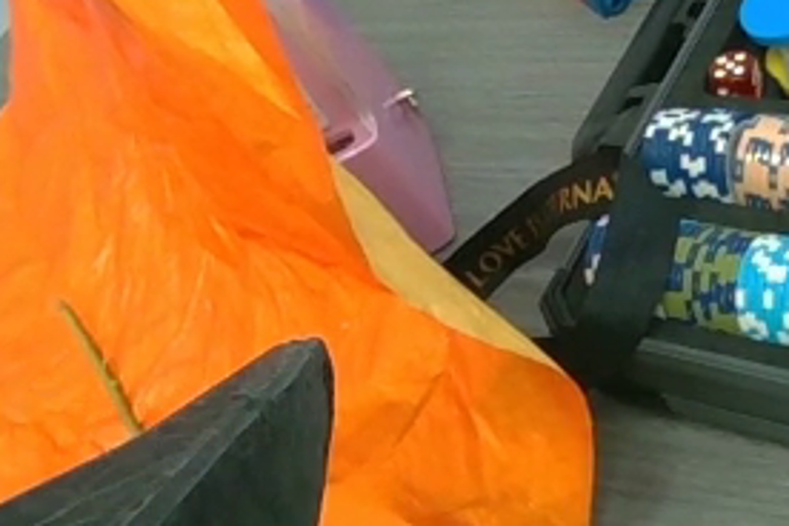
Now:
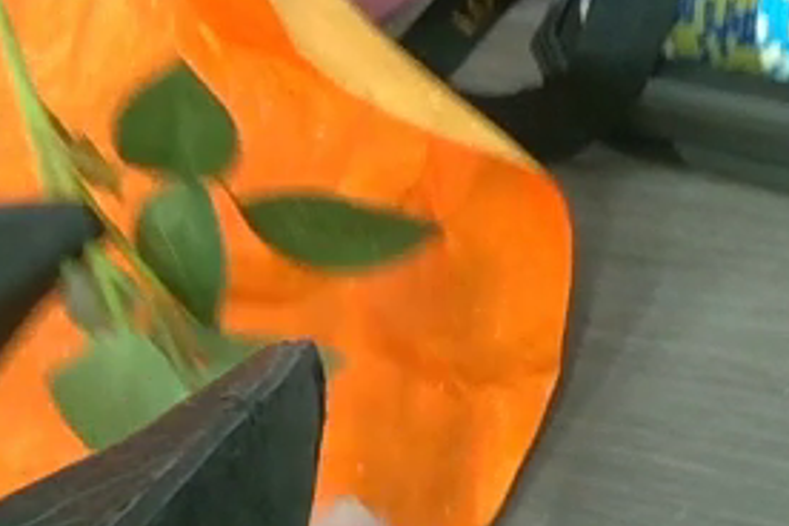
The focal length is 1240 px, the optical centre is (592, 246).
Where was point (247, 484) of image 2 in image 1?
on the gripper
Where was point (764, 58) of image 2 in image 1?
[742, 323]
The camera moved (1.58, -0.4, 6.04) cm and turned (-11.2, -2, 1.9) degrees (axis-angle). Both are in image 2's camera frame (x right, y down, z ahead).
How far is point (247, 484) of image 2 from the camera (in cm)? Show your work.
Same point in image 1: it moves with the camera, so can't triangulate
Estimated depth ~ 12.2 cm
